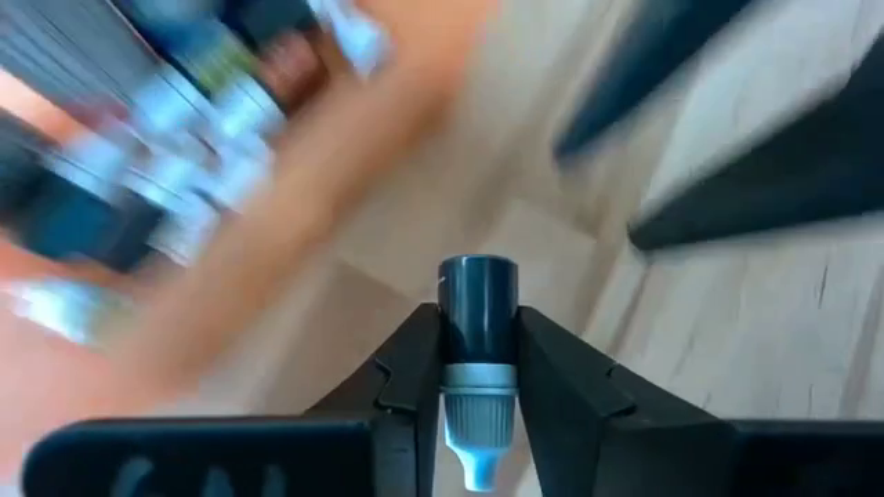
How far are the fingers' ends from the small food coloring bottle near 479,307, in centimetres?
1.8

